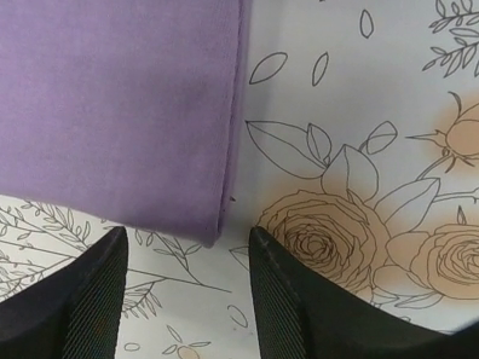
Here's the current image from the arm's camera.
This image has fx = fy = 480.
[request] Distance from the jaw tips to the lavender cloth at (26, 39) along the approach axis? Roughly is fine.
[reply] About 4cm.
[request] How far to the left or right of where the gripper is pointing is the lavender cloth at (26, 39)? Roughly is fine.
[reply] Left: 5cm.
